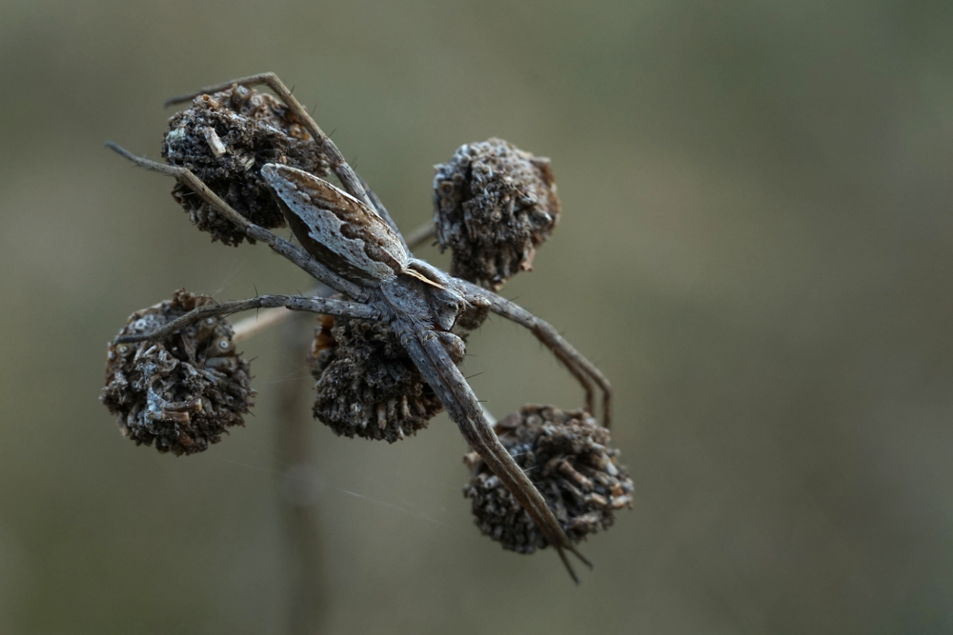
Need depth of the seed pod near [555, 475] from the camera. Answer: 4.3 cm
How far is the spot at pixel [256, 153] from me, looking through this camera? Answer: 4.0 cm
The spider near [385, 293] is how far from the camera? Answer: 4.6 cm
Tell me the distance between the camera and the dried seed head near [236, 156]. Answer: 3.9 cm
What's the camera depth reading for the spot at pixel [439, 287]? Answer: 4.6 cm
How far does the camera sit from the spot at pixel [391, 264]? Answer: 4.6 cm
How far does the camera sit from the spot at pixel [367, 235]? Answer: 4.5 cm
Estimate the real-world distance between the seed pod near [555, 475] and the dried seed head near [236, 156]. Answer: 2.3 cm
